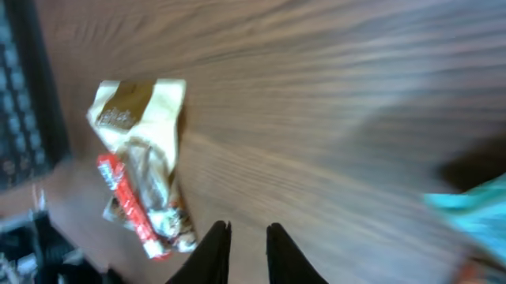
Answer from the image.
[request] Which side of the fingers is the teal packet at (x=473, y=206) on, and how far over?
1: 11 centimeters to the left
2: 11 centimeters to the right
[reply] 2
[request] How far must the end effector move forward until its tips are level with the teal packet at (x=473, y=206)? A rough figure will do.
[reply] 3 centimeters
